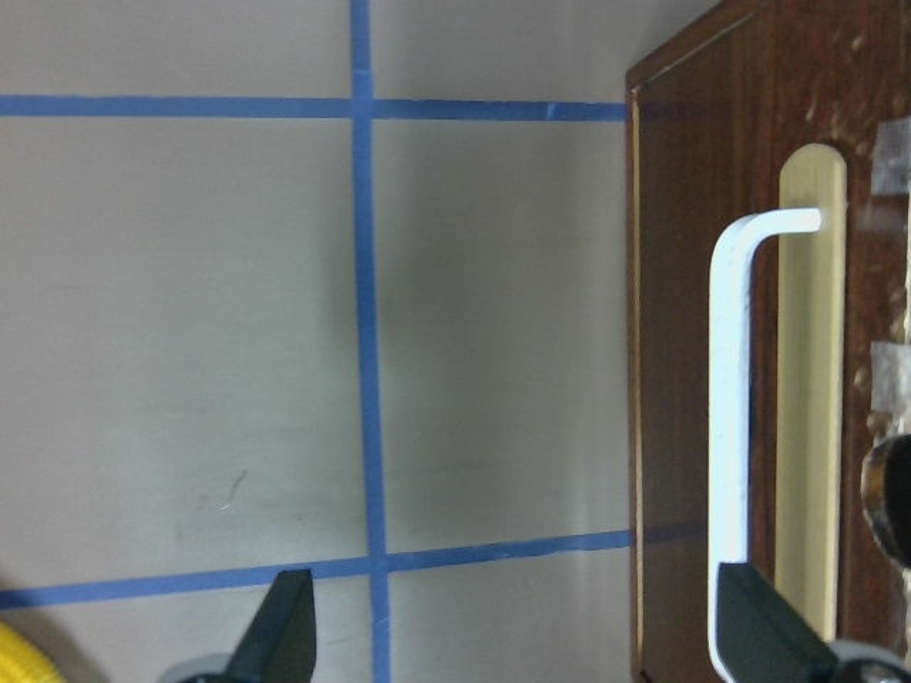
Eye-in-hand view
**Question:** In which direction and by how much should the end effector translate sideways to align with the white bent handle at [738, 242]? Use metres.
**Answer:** 0.076 to the right

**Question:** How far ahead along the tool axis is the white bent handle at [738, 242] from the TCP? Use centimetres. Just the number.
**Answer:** 6.0

